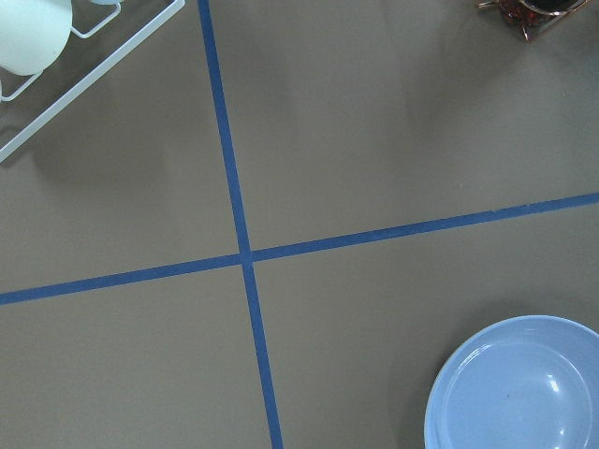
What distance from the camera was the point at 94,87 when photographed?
394 mm

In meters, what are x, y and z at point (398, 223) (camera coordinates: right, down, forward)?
(0.092, -0.003, 0.404)

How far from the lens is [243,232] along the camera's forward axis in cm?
39.9

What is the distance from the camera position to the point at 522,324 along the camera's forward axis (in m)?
0.392

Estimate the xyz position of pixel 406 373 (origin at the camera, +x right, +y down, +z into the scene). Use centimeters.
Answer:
(10.0, 13.8, 40.5)

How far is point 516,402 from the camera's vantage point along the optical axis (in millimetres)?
408

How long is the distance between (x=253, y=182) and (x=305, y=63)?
0.121 m

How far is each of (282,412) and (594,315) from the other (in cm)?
31.1

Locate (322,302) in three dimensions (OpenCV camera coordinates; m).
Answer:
(0.021, 0.071, 0.401)

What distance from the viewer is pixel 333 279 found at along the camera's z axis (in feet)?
1.318

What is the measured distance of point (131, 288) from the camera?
15.52 inches

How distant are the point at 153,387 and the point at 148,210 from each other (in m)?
0.162

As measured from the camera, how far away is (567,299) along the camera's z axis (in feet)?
1.353

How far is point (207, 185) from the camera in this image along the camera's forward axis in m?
0.398

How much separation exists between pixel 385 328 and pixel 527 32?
311mm

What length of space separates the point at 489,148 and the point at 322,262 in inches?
7.51

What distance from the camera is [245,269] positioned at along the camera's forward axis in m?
0.398

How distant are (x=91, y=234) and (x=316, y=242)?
20.5 cm
